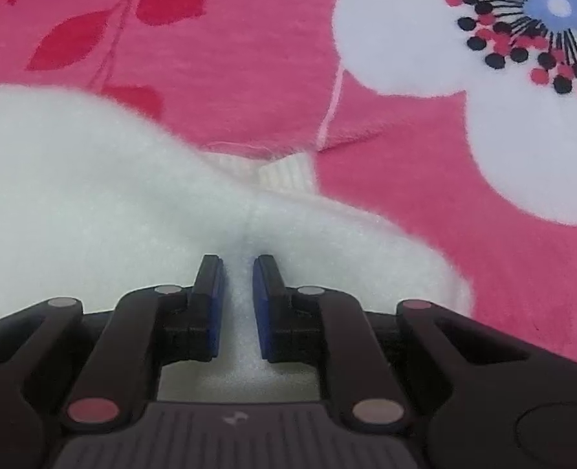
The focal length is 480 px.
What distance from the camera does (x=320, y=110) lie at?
21.8 cm

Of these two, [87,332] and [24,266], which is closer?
[87,332]

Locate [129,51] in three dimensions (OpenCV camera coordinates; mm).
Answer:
(-89, -102, 248)

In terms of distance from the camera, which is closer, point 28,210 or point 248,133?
point 28,210

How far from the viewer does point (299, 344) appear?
3.82 inches

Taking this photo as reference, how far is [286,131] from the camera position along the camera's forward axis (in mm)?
216

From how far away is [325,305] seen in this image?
0.320 ft

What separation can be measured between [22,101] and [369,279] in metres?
0.161

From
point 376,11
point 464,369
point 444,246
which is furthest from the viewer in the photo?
point 376,11

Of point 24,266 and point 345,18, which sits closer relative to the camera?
point 24,266

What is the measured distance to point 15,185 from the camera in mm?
157

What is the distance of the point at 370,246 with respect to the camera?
5.68 inches

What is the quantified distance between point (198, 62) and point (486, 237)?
16.5cm

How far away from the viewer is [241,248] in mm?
145

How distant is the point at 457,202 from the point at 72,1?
0.883 ft

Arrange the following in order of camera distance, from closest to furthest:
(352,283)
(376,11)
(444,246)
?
(352,283) < (444,246) < (376,11)

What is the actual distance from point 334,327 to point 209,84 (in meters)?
0.178

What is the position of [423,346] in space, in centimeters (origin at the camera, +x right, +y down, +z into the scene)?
(2.3, 2.0, 8.0)

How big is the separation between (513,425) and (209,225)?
0.359 ft

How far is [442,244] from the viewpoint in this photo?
0.618 ft

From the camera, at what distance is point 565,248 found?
17.9 centimetres

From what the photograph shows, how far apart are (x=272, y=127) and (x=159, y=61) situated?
3.13 inches

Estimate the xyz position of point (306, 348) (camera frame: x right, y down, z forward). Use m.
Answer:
(0.004, 0.023, 0.097)
